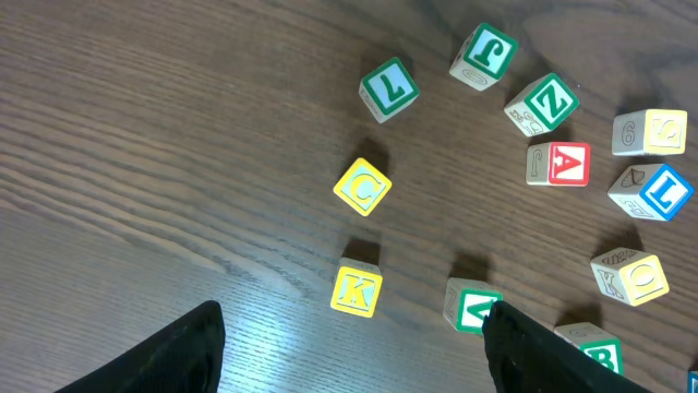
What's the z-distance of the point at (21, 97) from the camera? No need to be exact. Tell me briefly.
Depth: 26 cm.
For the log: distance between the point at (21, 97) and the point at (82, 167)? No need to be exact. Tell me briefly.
About 7 cm.
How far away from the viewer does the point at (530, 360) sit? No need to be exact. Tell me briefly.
Roughly 7 cm from the viewpoint.
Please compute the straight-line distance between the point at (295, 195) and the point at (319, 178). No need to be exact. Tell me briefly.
They're about 2 cm apart.
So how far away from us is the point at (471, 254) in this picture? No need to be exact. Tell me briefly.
About 27 cm.
